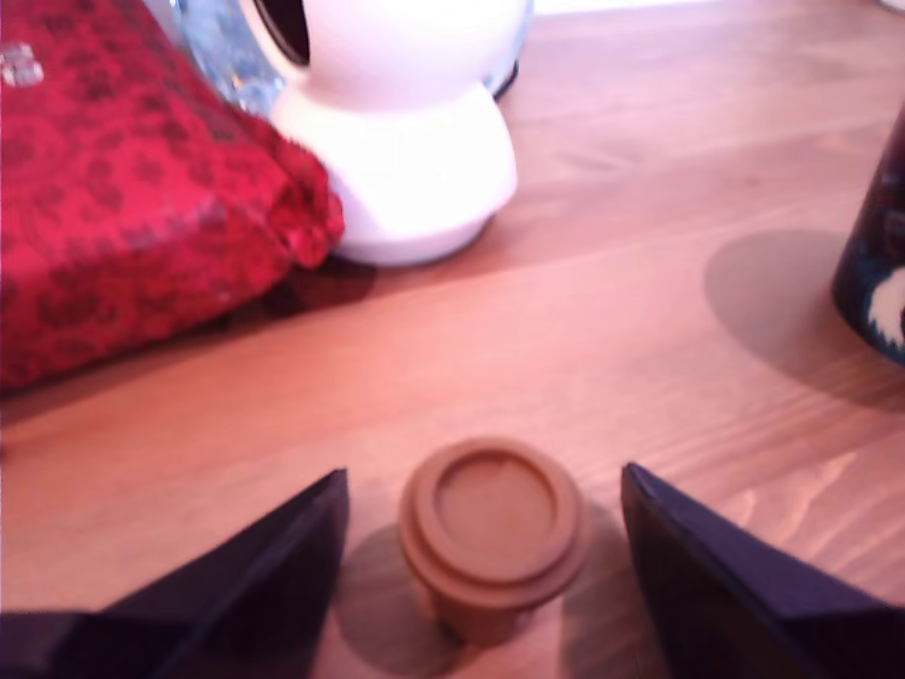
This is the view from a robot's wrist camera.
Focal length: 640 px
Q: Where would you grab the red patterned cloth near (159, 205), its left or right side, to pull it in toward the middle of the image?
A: Right
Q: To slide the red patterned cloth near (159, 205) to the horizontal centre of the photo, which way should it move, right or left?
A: Right
